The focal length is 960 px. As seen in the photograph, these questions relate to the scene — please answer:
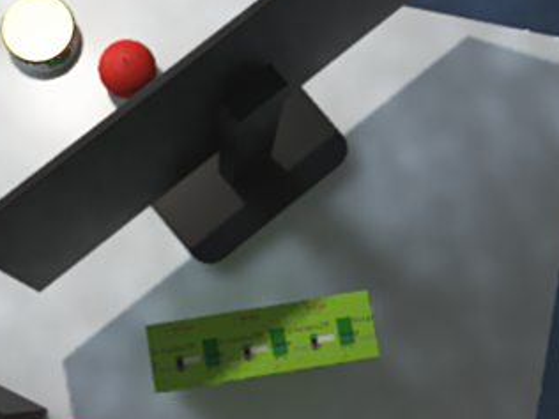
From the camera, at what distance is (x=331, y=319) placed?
795 mm

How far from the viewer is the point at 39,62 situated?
3.503 ft

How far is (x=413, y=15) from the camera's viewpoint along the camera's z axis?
114.2 cm

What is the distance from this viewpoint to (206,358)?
30.80 inches

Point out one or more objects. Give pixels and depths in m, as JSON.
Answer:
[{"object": "box", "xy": [262, 342], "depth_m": 0.788}, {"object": "monitor", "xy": [237, 98], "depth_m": 0.818}]

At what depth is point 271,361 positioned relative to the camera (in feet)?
2.577

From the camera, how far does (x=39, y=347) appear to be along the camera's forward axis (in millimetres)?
1041

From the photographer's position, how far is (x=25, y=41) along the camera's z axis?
3.505 ft
